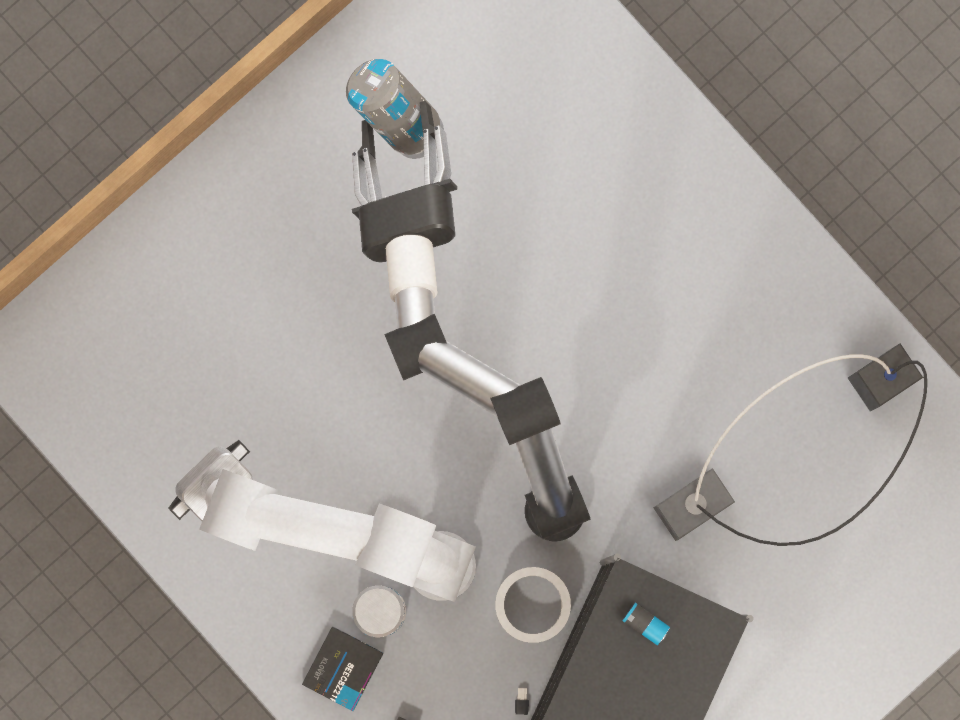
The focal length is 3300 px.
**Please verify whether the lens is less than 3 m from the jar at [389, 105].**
no

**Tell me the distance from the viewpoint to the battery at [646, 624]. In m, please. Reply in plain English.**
The z-distance from the camera to the battery at [646, 624] is 3.82 m.

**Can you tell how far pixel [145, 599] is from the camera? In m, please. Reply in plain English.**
Pixel [145, 599] is at a depth of 5.07 m.

